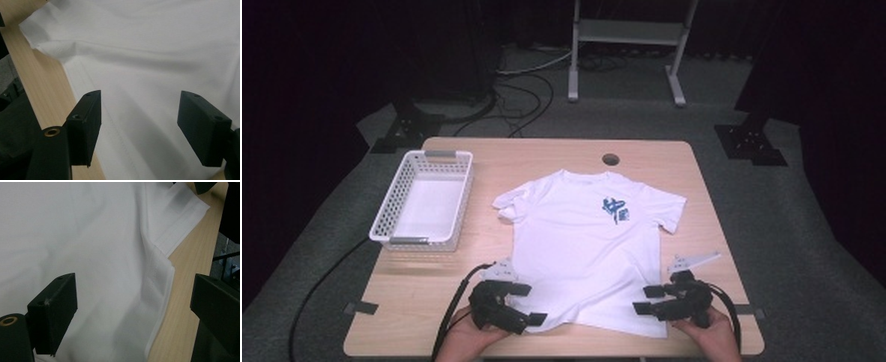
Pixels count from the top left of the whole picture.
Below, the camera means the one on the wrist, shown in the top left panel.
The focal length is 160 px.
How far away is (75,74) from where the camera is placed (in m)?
0.187

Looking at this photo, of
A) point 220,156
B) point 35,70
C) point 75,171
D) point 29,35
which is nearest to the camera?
point 220,156

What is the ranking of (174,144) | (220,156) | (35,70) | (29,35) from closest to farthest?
(220,156), (174,144), (35,70), (29,35)

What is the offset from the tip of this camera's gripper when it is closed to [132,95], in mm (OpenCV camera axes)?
(-1, -1, 35)

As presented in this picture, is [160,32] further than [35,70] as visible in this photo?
No

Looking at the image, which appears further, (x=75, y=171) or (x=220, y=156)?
(x=75, y=171)

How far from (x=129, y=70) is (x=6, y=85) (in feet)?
5.302

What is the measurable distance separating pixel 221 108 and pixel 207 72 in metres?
0.031

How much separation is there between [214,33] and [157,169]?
0.121 meters

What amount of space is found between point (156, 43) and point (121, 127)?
0.286ft

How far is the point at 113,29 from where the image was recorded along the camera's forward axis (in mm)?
191

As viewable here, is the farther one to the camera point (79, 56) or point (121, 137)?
point (79, 56)

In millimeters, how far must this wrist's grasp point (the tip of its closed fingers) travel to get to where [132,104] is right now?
32

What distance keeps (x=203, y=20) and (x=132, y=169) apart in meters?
0.144

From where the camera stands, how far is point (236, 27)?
0.434 ft

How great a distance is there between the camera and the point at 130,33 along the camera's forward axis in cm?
17.8

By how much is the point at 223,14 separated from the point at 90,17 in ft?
0.506

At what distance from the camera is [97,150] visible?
140 mm

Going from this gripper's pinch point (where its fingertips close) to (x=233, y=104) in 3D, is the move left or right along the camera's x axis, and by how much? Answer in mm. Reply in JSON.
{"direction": "right", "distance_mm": 68}

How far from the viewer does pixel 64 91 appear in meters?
0.183

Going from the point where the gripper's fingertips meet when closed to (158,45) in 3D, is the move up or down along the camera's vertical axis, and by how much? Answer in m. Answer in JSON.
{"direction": "up", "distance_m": 0.050}

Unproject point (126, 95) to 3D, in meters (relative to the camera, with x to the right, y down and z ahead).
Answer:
(0.006, 0.005, 0.149)

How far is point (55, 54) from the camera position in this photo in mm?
209

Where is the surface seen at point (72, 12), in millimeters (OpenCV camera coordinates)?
(-70, -115, 242)

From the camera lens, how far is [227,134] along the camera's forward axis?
0.210ft

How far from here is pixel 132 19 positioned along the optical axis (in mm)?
186

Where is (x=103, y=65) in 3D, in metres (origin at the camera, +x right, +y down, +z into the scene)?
(-0.018, -0.026, 0.175)
